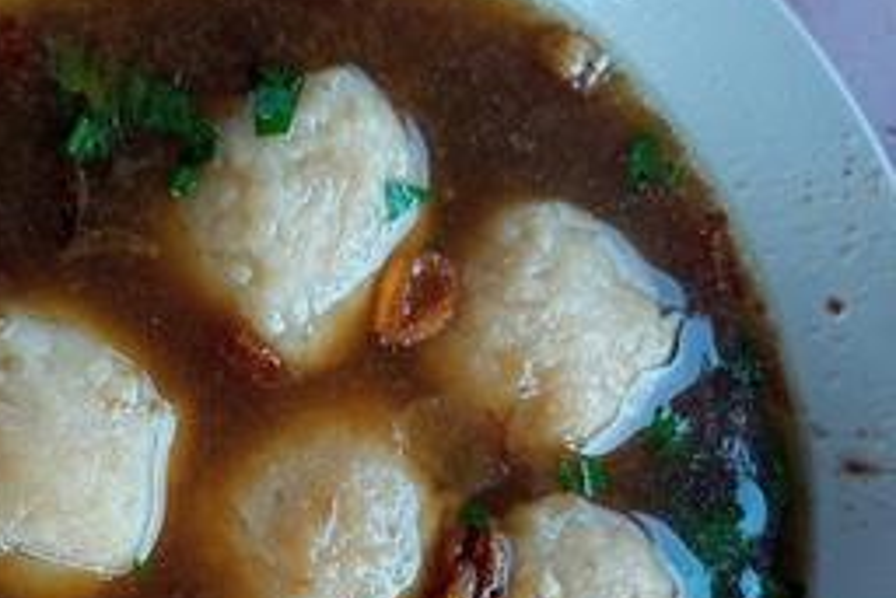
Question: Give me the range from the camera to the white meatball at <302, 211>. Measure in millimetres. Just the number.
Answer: 397

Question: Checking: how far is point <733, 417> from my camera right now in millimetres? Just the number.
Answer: 416

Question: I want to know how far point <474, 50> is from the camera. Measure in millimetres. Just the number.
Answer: 409

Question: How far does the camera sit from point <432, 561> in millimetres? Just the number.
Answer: 409

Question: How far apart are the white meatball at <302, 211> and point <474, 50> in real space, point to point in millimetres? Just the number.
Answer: 33

